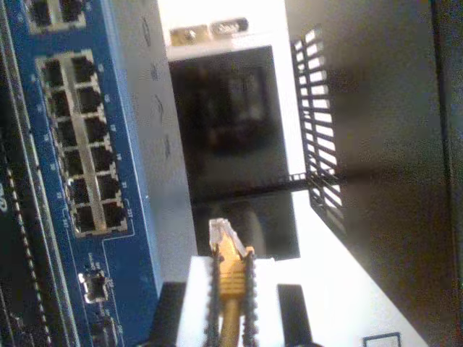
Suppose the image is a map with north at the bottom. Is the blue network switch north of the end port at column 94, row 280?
No.
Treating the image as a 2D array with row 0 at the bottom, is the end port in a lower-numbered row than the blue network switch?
Yes.
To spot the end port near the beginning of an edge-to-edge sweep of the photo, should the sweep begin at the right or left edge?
Left.
